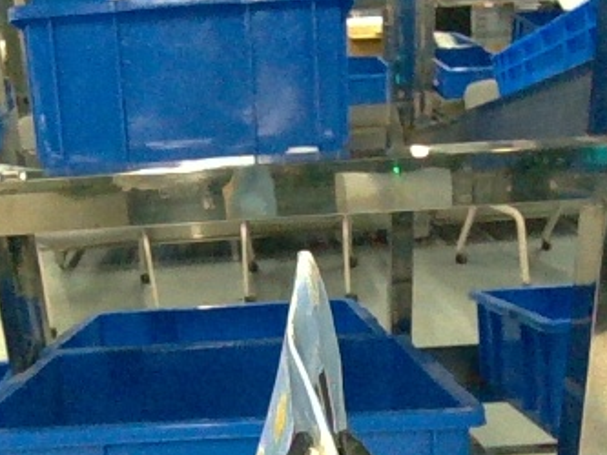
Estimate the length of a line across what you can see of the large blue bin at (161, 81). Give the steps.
Actual span ≈ 32.2 cm
Opposite edges: (32, 92), (342, 66)
Span in the image = √((342 - 32)² + (92 - 66)²) = 311 px
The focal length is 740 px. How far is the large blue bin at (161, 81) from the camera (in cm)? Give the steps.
Distance = focal length · actual span / span in the image = 740 · 32.2 / 311 = 76.6 cm
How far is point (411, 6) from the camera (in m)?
1.093
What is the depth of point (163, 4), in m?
0.729
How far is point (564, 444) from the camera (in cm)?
58.4
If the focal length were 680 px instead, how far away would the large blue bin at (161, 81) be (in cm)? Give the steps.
Distance = focal length · actual span / span in the image = 680 · 32.2 / 311 = 70.4 cm
